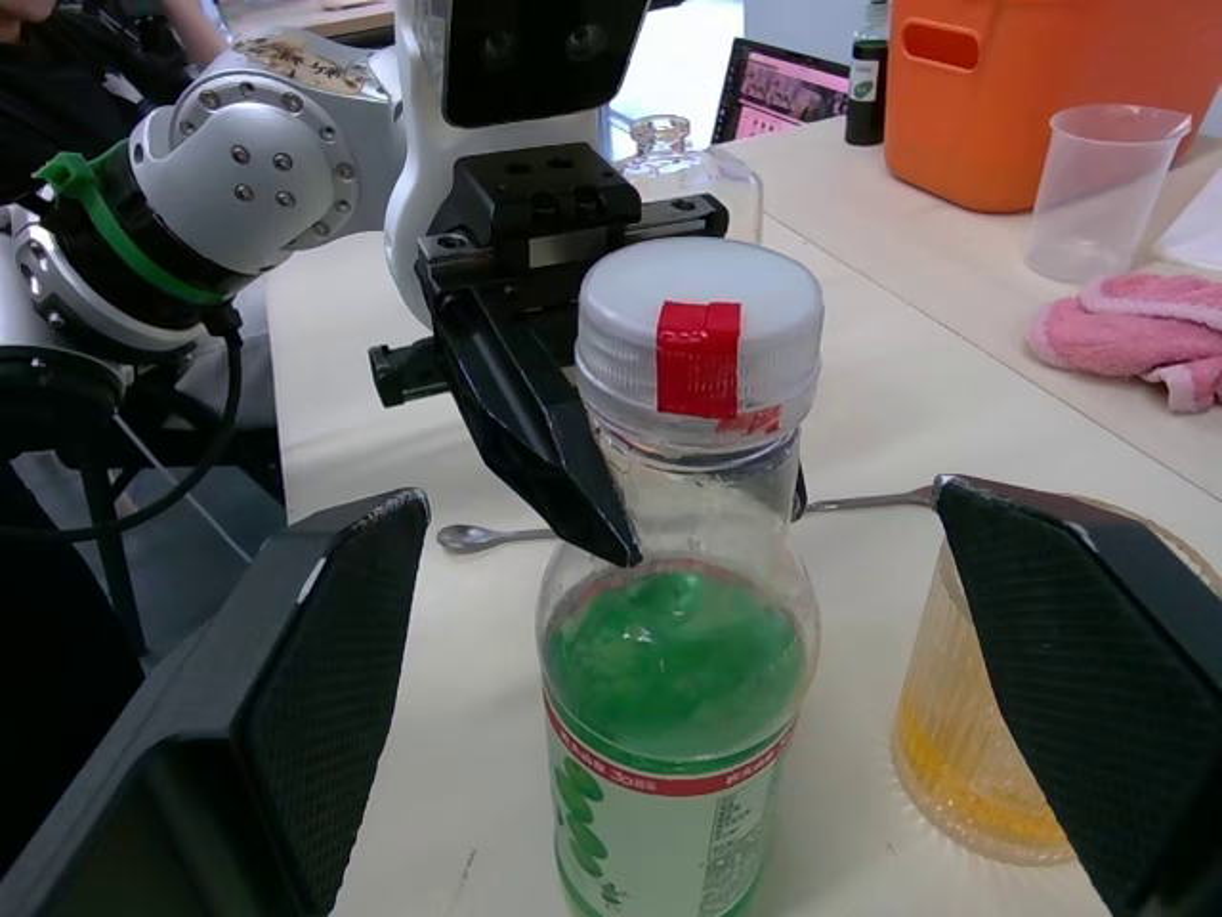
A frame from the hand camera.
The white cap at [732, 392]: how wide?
3.4 centimetres
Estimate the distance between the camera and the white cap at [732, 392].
10.3 centimetres
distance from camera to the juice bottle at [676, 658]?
14.1 centimetres
